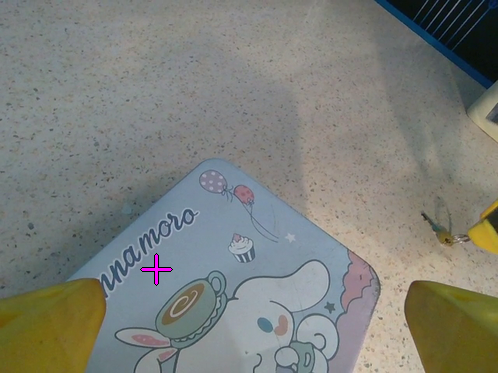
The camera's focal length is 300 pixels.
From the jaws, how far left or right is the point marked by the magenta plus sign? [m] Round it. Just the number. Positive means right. -0.05
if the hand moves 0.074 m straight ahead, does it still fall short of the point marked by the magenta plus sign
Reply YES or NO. NO.
